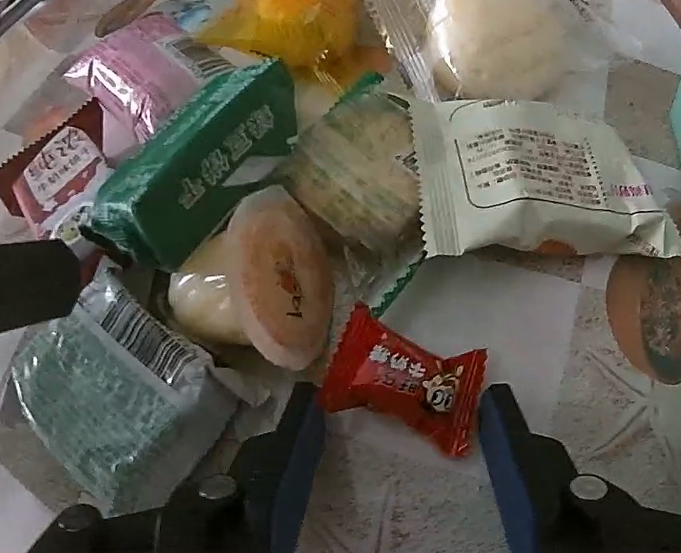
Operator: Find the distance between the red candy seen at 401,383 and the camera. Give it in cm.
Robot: 11.5 cm
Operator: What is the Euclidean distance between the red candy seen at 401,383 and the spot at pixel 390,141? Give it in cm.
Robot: 7.7 cm
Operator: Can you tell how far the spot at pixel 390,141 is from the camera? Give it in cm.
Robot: 15.0 cm
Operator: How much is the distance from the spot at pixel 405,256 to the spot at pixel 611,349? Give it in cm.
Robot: 6.8 cm
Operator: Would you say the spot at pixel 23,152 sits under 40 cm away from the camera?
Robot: yes
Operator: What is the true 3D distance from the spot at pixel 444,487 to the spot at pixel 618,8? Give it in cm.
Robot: 25.0 cm
